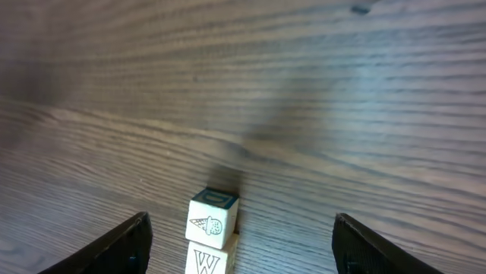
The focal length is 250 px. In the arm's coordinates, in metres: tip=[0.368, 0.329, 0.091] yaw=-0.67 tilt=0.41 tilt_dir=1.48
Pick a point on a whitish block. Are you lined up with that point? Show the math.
Whitish block: pixel (213, 205)
Going straight down, the gripper lands at: (271, 171)
Offset right in the image ≈ -0.037 m
Offset up in the image ≈ -0.021 m
Image right, in the arm's axes = (cos(yaw), sin(yaw)) = (cos(-0.67), sin(-0.67)) = (0.784, -0.621)
Image up, in the arm's axes = (-sin(yaw), cos(yaw)) = (0.621, 0.784)
Move = offset right × image right + offset up × image up = -0.037 × (0.784, -0.621) + (-0.021) × (0.621, 0.784) = (-0.042, 0.007) m
New position = tip + move = (0.368, 0.329) + (-0.042, 0.007) = (0.326, 0.336) m
Distance to move = √((-0.042)² + 0.007²) = 0.043 m
Lined up (within 0.02 m)? 0.043 ≥ 0.02, so no
